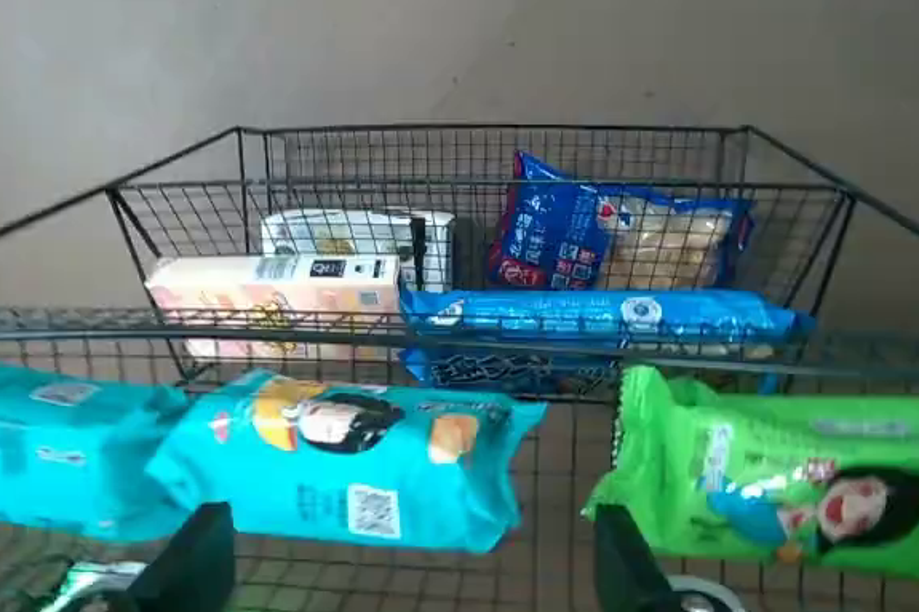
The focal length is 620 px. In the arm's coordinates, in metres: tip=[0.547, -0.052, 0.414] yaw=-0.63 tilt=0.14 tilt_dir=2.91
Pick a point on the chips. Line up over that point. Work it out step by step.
Chips: pixel (339, 449)
Where the gripper would land: (426, 488)
Offset right in the picture ≈ -0.026 m
Offset up in the picture ≈ 0.007 m
Picture right, in the arm's axes = (cos(yaw), sin(yaw)) = (cos(-0.63), sin(-0.63)) = (0.808, -0.589)
Picture up, in the arm's axes = (-sin(yaw), cos(yaw)) = (0.589, 0.808)
Move = offset right × picture right + offset up × picture up = -0.026 × (0.808, -0.589) + 0.007 × (0.589, 0.808) = (-0.017, 0.021) m
New position = tip + move = (0.547, -0.052) + (-0.017, 0.021) = (0.530, -0.031) m
Length of the move = √((-0.017)² + 0.021²) = 0.027 m
Already lined up (within 0.02 m)? 0.027 ≥ 0.02, so no
